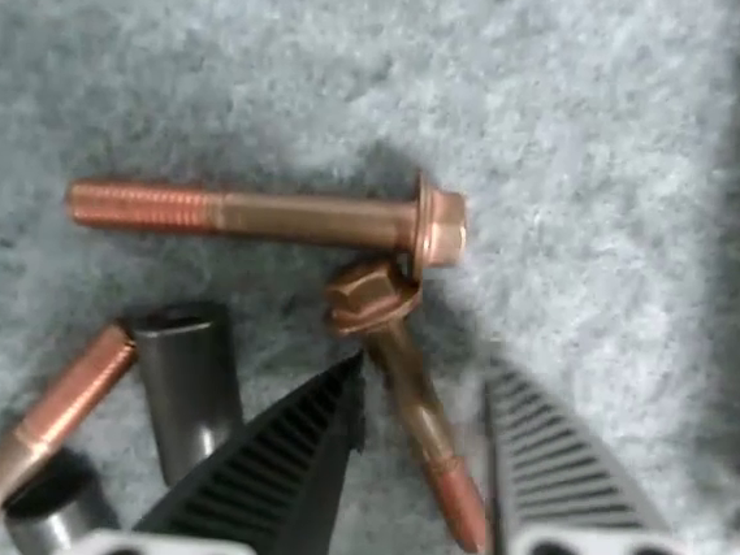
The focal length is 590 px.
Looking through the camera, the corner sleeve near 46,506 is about 12cm away.
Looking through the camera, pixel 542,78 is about 12cm away.
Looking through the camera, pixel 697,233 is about 13cm away.
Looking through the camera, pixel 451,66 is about 12cm away.
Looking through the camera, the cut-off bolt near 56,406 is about 11cm away.
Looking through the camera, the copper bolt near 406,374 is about 12cm away.
